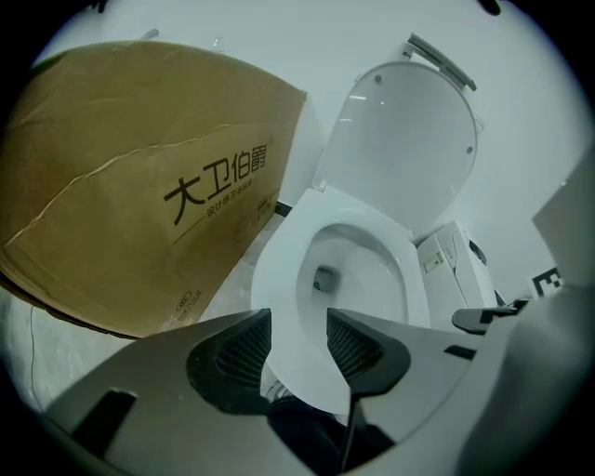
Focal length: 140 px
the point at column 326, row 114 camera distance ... 46 centimetres
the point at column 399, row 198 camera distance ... 31 centimetres
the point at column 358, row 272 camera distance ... 41 centimetres
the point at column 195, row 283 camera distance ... 33 centimetres
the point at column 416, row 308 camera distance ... 23 centimetres
